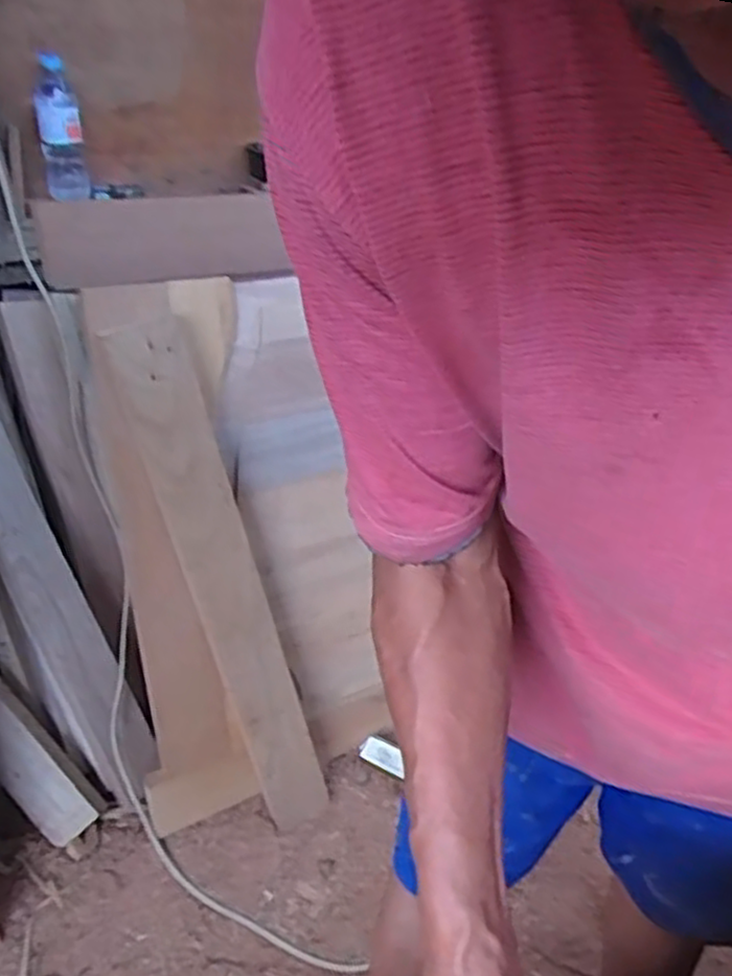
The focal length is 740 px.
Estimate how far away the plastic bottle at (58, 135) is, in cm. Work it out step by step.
Endpoints: (47, 52), (72, 200)
Real span ≈ 22.9 cm
Span in pixels = √((72 - 47)² + (200 - 52)²) = 150 px
Depth = focal length · real span / span in pixels = 740 · 22.9 / 150 = 113.0 cm
